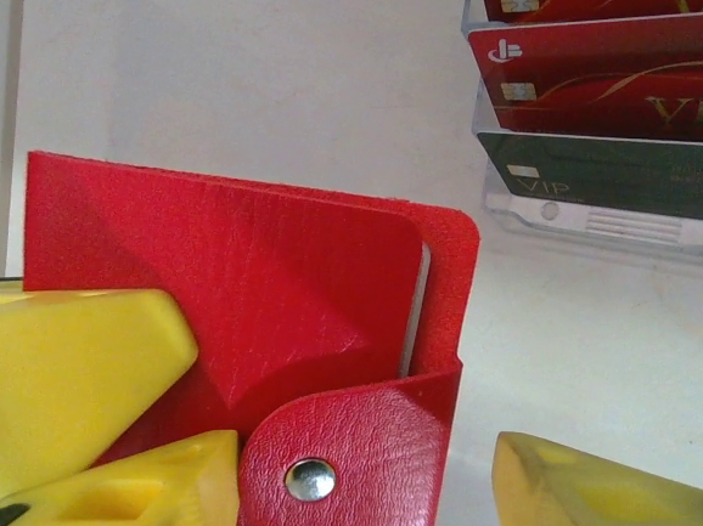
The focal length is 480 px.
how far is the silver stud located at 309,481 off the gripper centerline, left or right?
Taken left-right from the claw, the silver stud located at 309,481 is located 11 mm to the left.
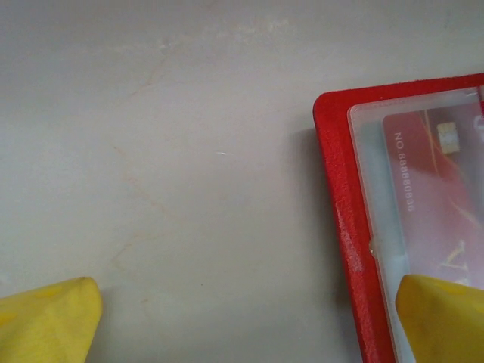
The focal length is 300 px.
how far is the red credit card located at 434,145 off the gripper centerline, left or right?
Taken left-right from the claw, the red credit card located at 434,145 is located 65 mm to the right.
